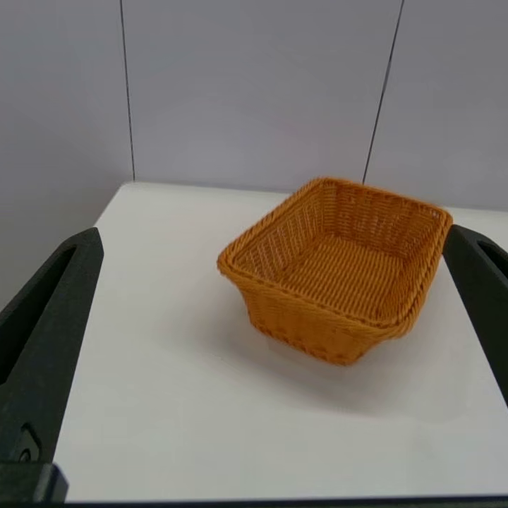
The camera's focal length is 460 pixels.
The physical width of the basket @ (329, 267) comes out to 19.4cm.
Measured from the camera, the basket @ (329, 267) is 60.1cm away.
